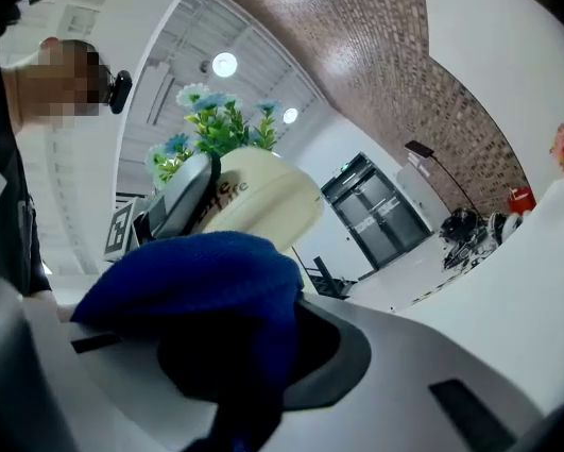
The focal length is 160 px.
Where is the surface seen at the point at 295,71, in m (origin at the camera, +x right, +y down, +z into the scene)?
(0.523, -4.660, 3.646)

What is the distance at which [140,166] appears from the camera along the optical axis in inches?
155.39

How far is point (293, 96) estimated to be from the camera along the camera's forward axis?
4618 millimetres

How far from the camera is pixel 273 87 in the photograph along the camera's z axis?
160.54 inches

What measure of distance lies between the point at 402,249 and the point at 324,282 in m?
2.501

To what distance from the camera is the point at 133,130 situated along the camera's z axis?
9.647 ft

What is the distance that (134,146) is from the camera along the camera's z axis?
3328mm

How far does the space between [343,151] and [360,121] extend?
1.162 m

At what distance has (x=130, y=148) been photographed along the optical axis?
3.283 metres

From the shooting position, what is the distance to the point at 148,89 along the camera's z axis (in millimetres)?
2331

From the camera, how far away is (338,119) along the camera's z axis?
484.8cm

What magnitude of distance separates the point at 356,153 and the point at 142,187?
284.49 inches

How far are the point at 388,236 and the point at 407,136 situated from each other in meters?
2.991

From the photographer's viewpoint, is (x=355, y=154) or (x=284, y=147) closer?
(x=355, y=154)

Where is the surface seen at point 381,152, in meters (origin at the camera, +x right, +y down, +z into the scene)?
(3.089, -2.167, 4.211)

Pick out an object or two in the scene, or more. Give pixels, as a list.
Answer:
- blue cloth [195, 275]

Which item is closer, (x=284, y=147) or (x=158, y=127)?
(x=158, y=127)
